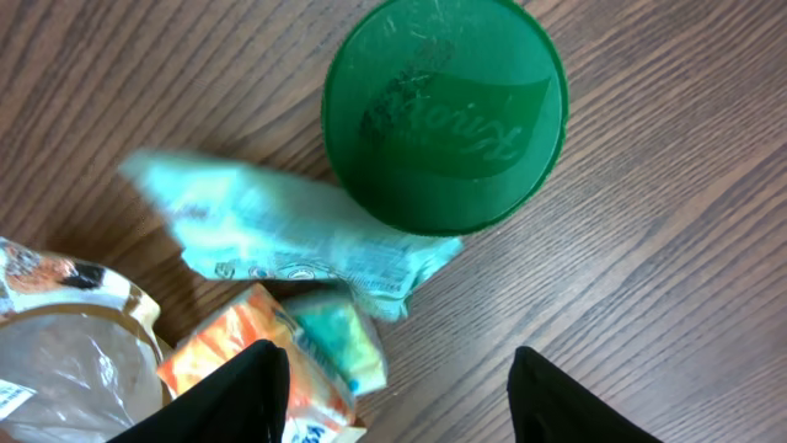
(1) What offset, measured in the gripper's frame, separates the fingertips from the green-topped container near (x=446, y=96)?
Solution: Right: 1.4cm, up: 5.6cm, forward: 3.7cm.
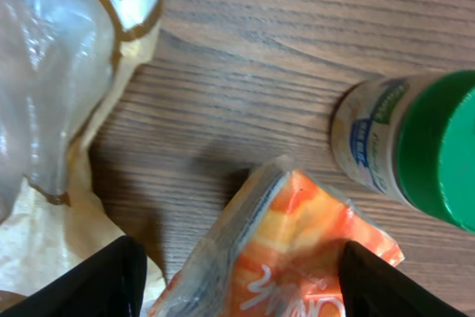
(2) What offset, measured in the gripper's frame, separates the fingertips from the jar?
Solution: Right: 7.3cm, up: 2.6cm, forward: 3.2cm.
